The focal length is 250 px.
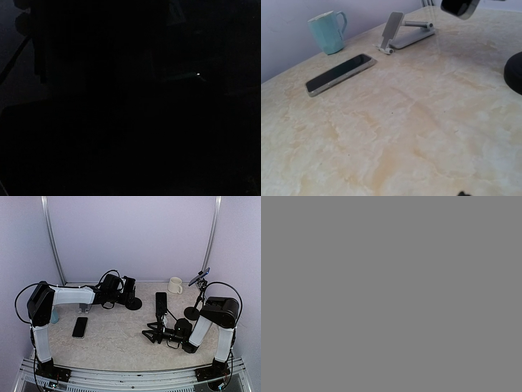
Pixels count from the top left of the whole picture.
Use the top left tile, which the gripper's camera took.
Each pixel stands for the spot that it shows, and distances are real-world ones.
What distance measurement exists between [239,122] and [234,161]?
0.012 m

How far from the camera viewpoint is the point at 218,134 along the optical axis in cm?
5.2

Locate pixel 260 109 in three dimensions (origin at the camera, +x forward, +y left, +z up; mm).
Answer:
(47, -27, -3)

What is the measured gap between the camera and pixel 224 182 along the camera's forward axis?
0.060 metres

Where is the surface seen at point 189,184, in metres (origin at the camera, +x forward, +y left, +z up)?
(0.061, -0.015, -0.022)

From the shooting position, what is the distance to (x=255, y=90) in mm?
45

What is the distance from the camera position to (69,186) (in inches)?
2.45

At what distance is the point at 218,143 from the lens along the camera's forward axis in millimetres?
53

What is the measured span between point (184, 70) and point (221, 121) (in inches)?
0.57

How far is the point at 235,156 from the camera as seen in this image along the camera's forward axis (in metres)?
0.055

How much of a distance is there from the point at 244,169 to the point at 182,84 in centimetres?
2.9

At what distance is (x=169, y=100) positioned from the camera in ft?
0.159

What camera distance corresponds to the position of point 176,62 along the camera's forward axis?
4.4 cm
